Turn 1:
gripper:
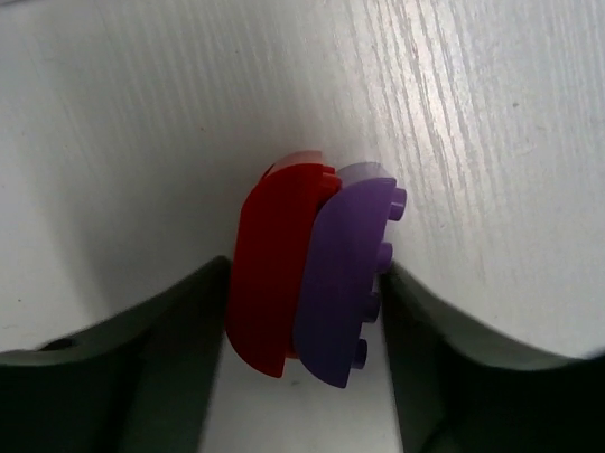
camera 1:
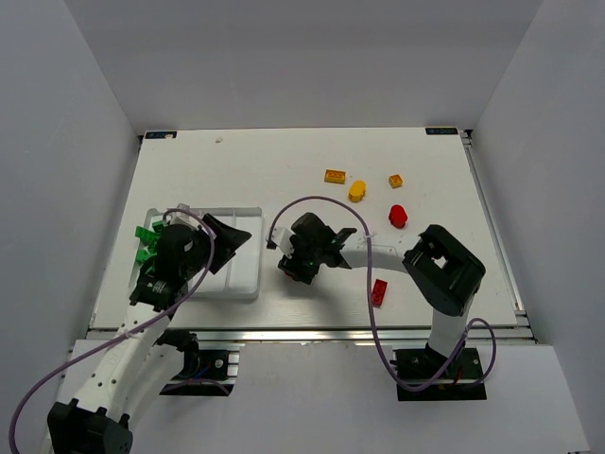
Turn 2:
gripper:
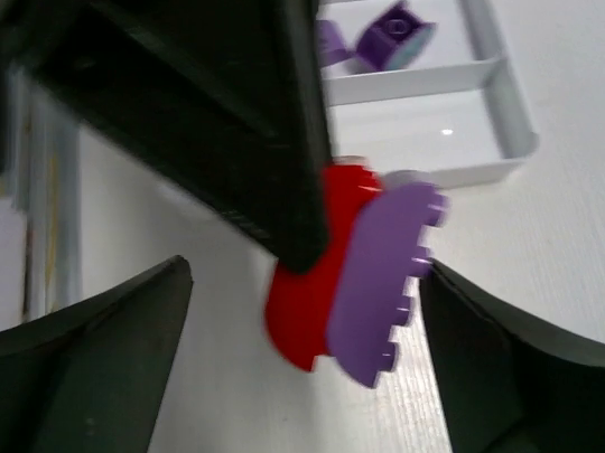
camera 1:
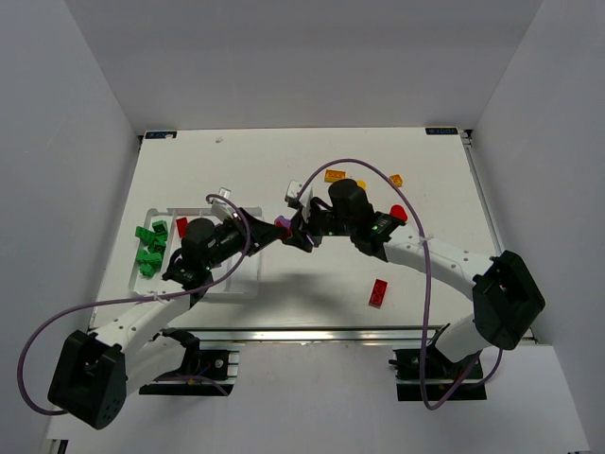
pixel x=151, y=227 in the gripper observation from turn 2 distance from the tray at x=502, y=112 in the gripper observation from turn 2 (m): 0.290
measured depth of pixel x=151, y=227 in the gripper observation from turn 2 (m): 0.338
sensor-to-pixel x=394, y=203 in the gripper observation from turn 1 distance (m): 0.116
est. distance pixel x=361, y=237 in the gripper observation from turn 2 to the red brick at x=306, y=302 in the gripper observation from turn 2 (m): 0.026
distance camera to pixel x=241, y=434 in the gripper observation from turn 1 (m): 0.172
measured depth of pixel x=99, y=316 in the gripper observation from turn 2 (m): 0.096
